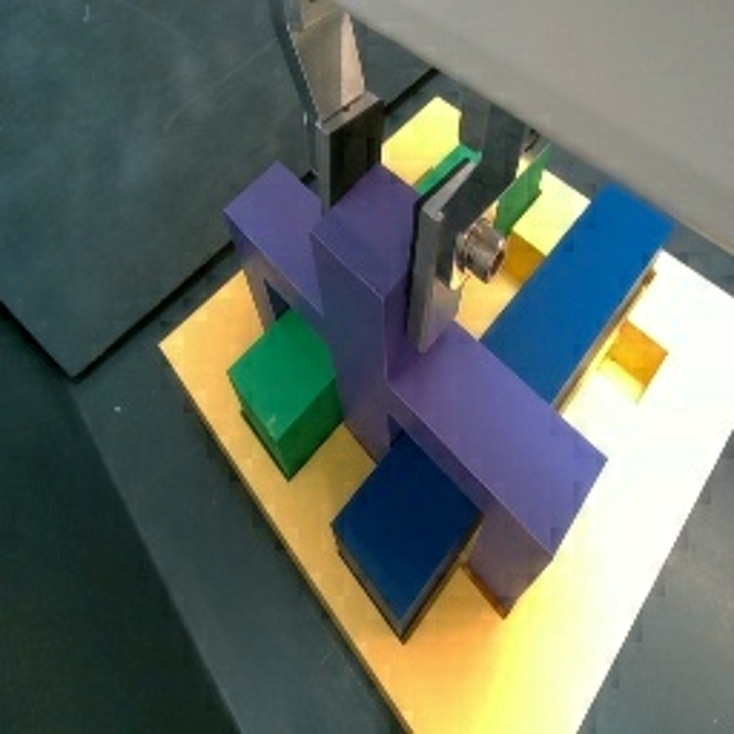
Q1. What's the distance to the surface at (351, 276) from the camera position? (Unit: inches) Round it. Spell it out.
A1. five inches

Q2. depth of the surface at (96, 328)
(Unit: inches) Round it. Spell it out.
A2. twelve inches

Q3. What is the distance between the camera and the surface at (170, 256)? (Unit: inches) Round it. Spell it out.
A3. thirteen inches

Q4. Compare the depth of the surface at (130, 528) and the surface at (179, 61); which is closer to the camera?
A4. the surface at (130, 528)

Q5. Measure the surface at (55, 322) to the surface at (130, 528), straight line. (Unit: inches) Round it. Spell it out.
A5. five inches

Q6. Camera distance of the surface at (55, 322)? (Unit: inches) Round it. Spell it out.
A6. eleven inches

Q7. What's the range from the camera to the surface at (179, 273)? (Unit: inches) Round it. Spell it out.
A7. thirteen inches

